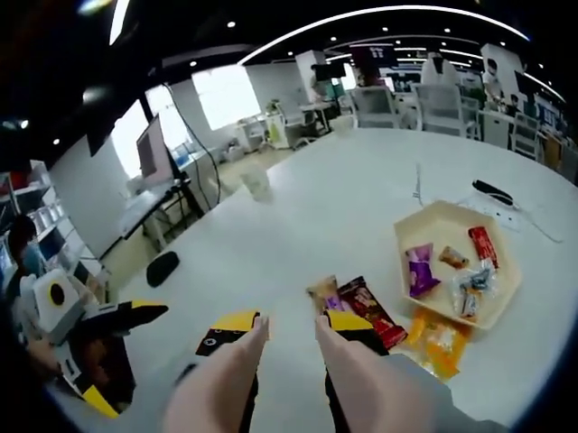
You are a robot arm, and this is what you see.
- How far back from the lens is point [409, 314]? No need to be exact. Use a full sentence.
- The camera depth at point [409, 314] is 168 millimetres.
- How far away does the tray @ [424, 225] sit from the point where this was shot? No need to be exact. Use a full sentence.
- The tray @ [424, 225] is at a depth of 246 millimetres.
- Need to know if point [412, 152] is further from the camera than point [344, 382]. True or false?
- true
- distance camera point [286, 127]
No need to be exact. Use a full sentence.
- The z-distance from the camera to point [286, 127] is 3369 millimetres.
